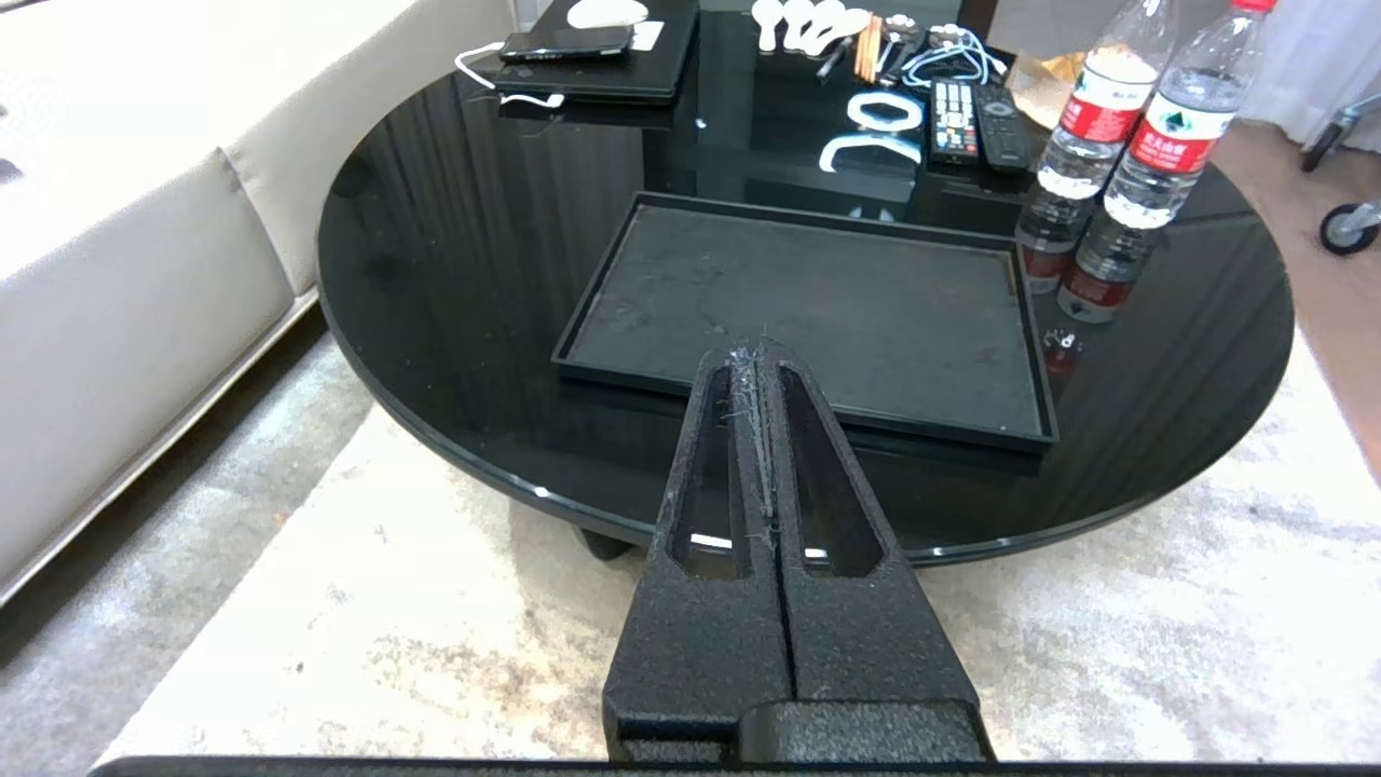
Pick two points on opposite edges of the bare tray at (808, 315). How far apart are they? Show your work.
Physical span ≈ 36.7 cm
Opposite edges: (590, 283), (1036, 350)
Span in the image = √((1036 - 590)² + (350 - 283)²) = 451 px
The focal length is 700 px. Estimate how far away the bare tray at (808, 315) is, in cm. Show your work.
Depth = focal length × physical span / span in the image = 700 × 36.7 / 451 = 57.0 cm
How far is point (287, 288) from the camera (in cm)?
104.0
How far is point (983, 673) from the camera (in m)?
0.824
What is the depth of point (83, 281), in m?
0.724
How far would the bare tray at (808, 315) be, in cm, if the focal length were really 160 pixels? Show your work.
Depth = focal length × physical span / span in the image = 160 × 36.7 / 451 = 13.0 cm
